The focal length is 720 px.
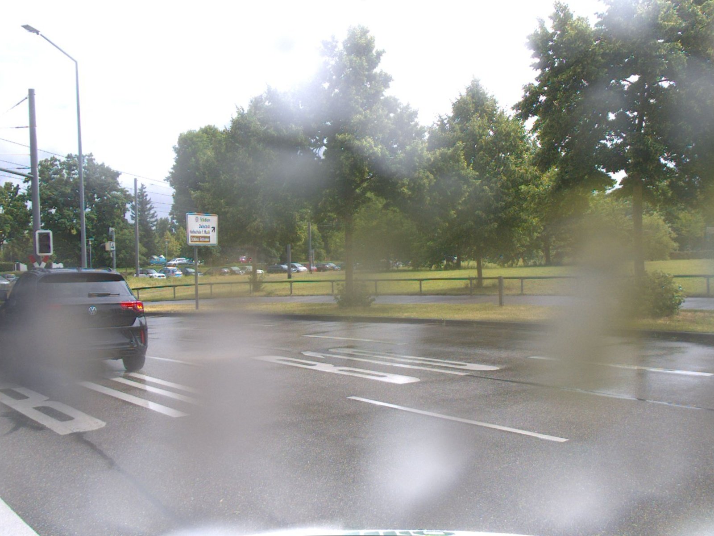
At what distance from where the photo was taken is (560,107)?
64.5 feet

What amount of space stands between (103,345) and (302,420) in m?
3.91

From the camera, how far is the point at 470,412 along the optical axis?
738cm

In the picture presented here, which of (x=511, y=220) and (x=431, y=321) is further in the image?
(x=511, y=220)

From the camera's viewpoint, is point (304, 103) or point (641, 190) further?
point (304, 103)

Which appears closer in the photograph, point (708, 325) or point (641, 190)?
point (708, 325)

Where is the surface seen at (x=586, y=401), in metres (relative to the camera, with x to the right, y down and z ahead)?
(2.53, 1.40, 7.93)

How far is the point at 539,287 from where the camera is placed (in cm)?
2960

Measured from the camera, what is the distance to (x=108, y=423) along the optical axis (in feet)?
32.2

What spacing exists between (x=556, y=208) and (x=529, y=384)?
11095mm

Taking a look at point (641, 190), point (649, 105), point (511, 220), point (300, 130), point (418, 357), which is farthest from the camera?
point (511, 220)

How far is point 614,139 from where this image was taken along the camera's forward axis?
17661 millimetres

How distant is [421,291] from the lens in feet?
99.8

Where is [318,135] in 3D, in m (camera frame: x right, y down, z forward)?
(-1.25, -4.15, 23.66)

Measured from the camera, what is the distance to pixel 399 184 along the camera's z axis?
23.2 meters

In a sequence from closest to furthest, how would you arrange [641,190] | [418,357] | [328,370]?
[328,370]
[418,357]
[641,190]

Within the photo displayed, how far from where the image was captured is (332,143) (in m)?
23.9

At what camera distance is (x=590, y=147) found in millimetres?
17559

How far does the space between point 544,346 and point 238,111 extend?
26.8m

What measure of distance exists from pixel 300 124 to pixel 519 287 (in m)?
12.6

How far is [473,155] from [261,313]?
1159 cm

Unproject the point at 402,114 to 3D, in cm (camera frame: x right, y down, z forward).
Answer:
(153, -497, 2438)

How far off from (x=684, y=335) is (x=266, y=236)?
2686 centimetres
